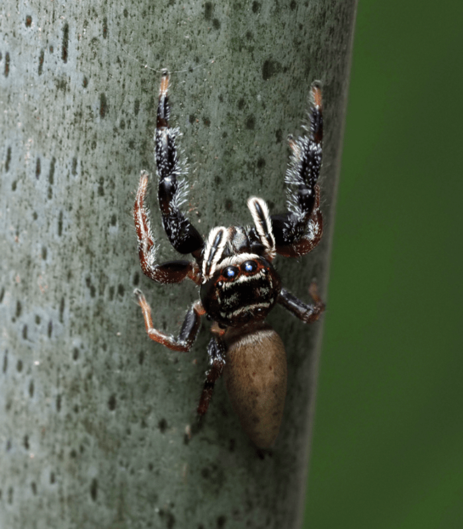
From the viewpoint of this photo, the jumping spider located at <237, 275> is 35 millimetres away.
